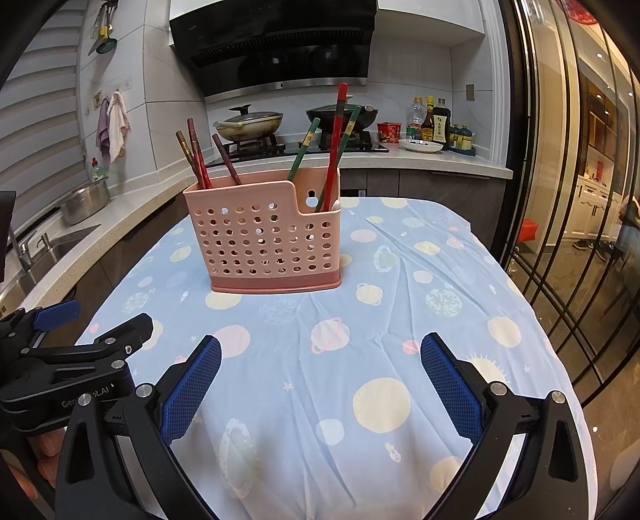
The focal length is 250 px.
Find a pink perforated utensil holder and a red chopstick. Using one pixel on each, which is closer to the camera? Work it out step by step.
Pink perforated utensil holder: at (261, 239), depth ≈ 28.4 cm
Red chopstick: at (336, 138), depth ≈ 23.7 cm
Compare the depths: 23.7 < 28.4
Closer: red chopstick
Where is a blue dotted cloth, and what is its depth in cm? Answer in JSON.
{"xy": [321, 416], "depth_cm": 18.4}
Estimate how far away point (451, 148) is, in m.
1.002
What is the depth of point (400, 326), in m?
0.261
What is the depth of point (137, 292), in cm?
32.6
